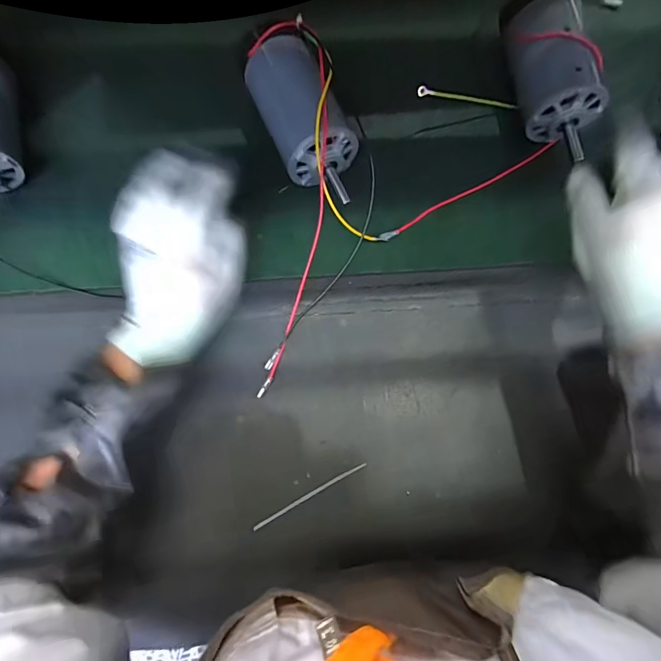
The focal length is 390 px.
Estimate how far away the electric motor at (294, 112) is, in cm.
42.7
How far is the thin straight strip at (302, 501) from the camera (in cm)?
38.6
